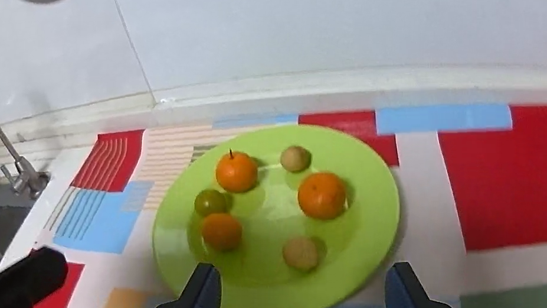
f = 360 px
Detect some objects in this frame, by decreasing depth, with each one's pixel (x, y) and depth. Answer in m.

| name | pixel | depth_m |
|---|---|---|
| small brown fruit | [295, 158] | 0.342 |
| orange fruit | [235, 172] | 0.328 |
| orange fruit | [321, 195] | 0.287 |
| orange fruit | [221, 232] | 0.284 |
| small brown fruit | [301, 253] | 0.260 |

